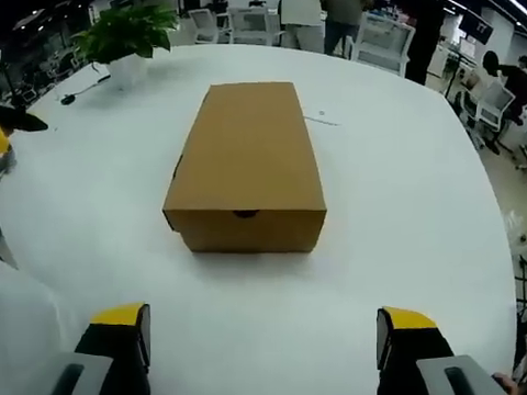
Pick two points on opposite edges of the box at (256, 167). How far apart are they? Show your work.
Real size ~ 15.3 cm
Opposite edges: (176, 167), (316, 167)
Apparent size = 316 - 176 = 140 px
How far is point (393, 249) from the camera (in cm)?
27.5
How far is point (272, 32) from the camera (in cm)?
217.7
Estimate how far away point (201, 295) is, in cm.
24.9
